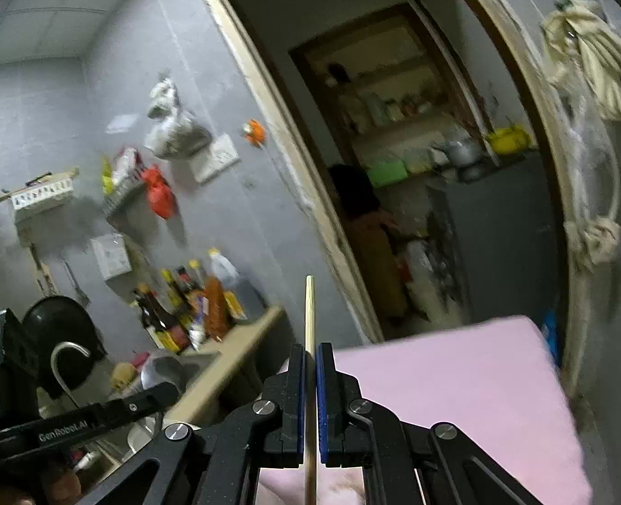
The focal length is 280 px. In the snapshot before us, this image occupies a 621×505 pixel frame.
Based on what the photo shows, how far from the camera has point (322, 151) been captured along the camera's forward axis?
6.102ft

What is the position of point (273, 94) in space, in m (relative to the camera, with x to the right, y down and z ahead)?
(-0.100, -0.439, 0.680)

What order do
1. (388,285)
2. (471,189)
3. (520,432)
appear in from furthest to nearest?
(388,285), (471,189), (520,432)

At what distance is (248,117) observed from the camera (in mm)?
699

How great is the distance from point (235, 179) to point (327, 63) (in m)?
1.554

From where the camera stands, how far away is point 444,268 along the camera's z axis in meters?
1.593

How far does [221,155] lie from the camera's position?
2.478ft

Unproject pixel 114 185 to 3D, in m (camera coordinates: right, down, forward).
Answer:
(-0.696, -0.260, 0.803)

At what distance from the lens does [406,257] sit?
160.0cm

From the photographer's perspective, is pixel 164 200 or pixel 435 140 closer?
pixel 164 200

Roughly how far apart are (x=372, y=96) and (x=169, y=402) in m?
2.026

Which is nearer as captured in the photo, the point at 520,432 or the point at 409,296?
the point at 520,432

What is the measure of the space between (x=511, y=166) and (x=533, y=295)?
0.550 meters

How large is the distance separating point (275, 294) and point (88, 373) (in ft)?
2.359

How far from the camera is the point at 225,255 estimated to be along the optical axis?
88.0 cm

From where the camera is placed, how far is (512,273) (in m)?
0.915

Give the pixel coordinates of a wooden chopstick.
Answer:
(310, 306)

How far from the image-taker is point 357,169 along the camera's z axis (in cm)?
176.0
